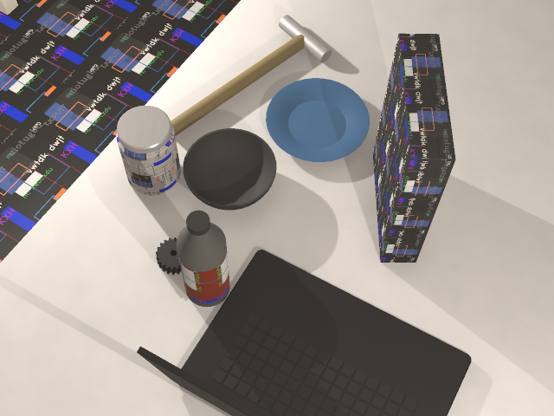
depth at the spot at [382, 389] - 108 centimetres
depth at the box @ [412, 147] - 95 centimetres
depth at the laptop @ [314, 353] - 110 centimetres
